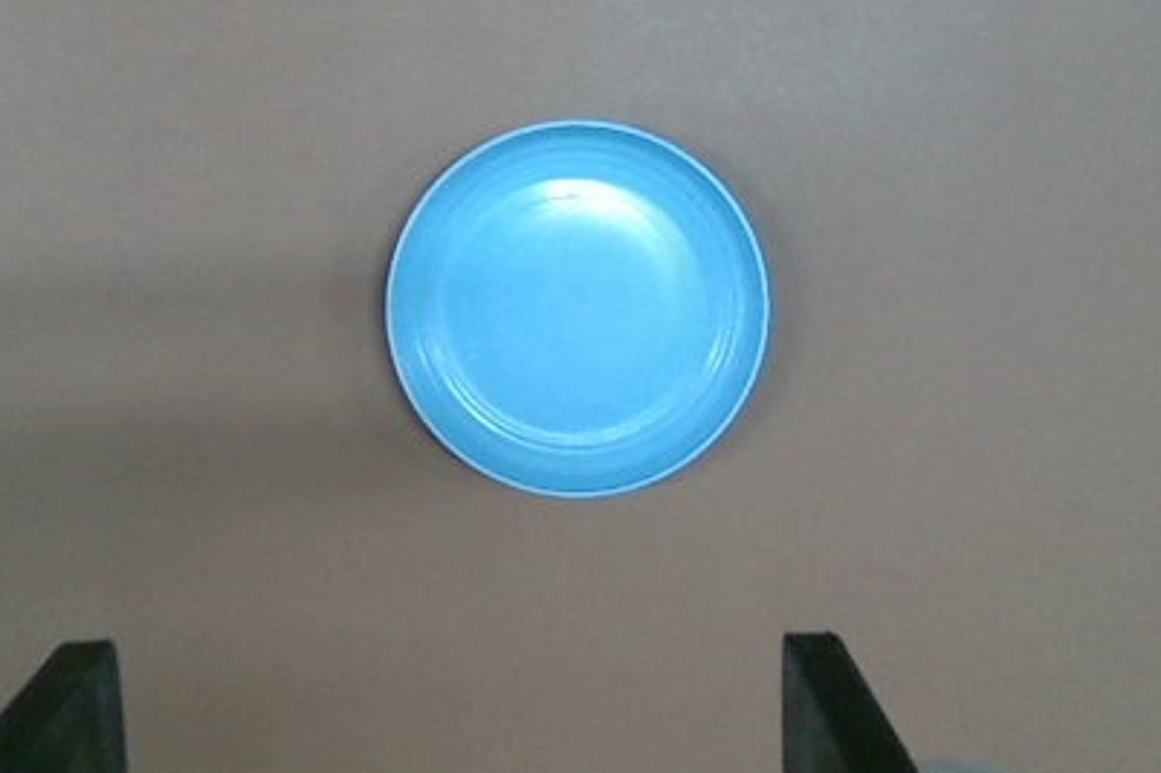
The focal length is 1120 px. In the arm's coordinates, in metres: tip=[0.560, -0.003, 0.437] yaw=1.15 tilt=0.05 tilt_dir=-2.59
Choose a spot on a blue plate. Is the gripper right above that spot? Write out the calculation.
Blue plate: pixel (577, 282)
Where the gripper would land: (537, 283)
Offset right in the image ≈ 0.021 m
Offset up in the image ≈ 0.000 m
Image right, in the arm's axes = (cos(yaw), sin(yaw)) = (cos(1.15), sin(1.15)) = (0.408, 0.913)
Image up, in the arm's axes = (-sin(yaw), cos(yaw)) = (-0.913, 0.408)
Move = offset right · image right + offset up · image up = 0.021 · (0.408, 0.913) + 0.000 · (-0.913, 0.408) = (0.009, 0.019) m
Target = tip + move = (0.560, -0.003) + (0.009, 0.019) = (0.569, 0.016) m
Distance to move = √(0.009² + 0.019²) = 0.021 m
Lined up (within 0.02 m)? 0.021 ≥ 0.02, so no
